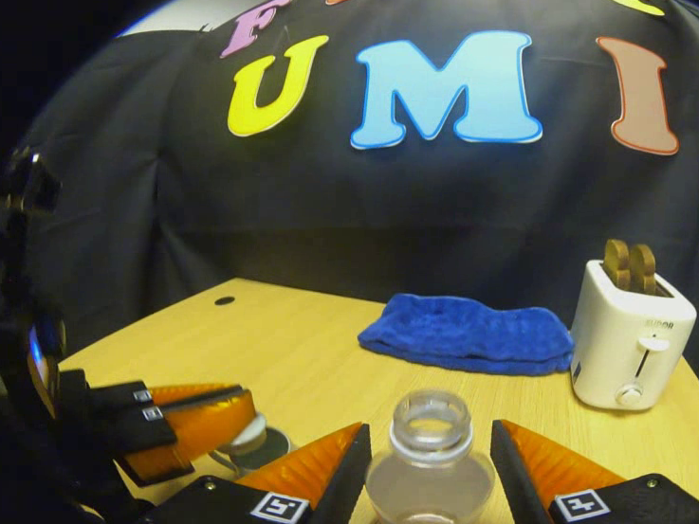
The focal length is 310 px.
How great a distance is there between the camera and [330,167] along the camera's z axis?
56.0cm

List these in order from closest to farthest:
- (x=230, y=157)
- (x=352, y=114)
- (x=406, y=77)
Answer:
(x=406, y=77)
(x=352, y=114)
(x=230, y=157)

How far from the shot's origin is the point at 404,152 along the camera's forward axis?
476 millimetres

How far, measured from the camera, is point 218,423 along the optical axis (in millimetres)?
148

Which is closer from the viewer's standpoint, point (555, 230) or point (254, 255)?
point (555, 230)

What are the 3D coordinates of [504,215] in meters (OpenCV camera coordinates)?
(0.229, -0.087, 0.412)

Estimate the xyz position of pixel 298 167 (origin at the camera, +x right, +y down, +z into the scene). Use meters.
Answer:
(-0.116, -0.224, 0.602)

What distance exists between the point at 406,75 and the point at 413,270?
41.2 centimetres

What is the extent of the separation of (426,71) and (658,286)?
0.52 metres

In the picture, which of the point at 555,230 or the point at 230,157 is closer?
the point at 555,230

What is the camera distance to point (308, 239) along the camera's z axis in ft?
2.08

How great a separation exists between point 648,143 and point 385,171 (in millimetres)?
446

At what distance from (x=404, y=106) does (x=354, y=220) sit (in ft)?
0.83

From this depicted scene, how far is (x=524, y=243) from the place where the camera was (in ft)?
1.33

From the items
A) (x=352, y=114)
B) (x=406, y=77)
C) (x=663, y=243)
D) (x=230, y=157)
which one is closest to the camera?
(x=663, y=243)

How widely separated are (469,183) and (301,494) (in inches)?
18.53

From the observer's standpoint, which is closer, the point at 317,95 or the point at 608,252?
the point at 608,252

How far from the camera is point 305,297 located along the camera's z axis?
0.65 meters

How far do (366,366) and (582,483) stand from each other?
35.0cm

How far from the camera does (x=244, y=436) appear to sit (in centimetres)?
15.5

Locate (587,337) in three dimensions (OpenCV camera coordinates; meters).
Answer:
(0.254, 0.089, 0.242)

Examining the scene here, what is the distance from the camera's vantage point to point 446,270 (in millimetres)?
487

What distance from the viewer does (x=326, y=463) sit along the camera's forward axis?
9.6 cm
